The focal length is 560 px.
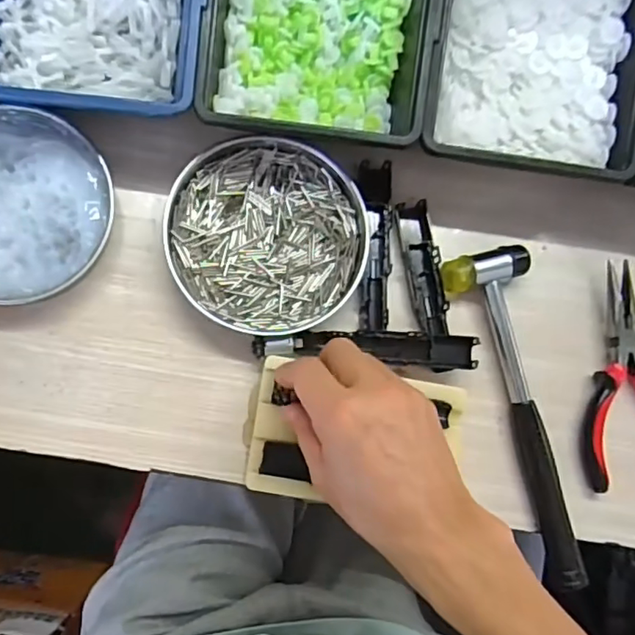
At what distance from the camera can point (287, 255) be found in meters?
0.399

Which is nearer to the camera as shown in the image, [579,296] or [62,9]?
[62,9]

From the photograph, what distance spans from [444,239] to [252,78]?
172mm

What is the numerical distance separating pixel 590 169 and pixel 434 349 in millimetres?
156

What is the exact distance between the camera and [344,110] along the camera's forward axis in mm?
400

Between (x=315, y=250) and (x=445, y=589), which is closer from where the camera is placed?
(x=445, y=589)

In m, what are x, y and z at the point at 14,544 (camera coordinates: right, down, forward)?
(-0.501, 0.373, 0.839)

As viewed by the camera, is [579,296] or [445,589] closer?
[445,589]

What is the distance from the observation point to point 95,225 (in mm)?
373

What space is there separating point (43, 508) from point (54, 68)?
0.752 metres

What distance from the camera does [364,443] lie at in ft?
0.924

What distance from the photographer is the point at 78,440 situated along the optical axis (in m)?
0.354

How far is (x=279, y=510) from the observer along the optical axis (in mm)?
448

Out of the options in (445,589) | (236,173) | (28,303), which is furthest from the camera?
(236,173)

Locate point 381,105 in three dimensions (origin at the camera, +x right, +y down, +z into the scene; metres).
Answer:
(0.040, -0.140, 0.409)

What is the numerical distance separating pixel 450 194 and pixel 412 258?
0.246 feet

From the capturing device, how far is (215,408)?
0.378m

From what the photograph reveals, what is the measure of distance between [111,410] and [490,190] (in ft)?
1.077

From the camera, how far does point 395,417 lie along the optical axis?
0.291 metres

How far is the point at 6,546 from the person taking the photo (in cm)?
83.3

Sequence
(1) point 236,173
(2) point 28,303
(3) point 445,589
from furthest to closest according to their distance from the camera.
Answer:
(1) point 236,173 → (2) point 28,303 → (3) point 445,589

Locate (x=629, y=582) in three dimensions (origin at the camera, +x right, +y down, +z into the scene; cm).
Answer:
(30.1, 26.0, 55.9)

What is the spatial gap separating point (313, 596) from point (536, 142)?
36.6 centimetres
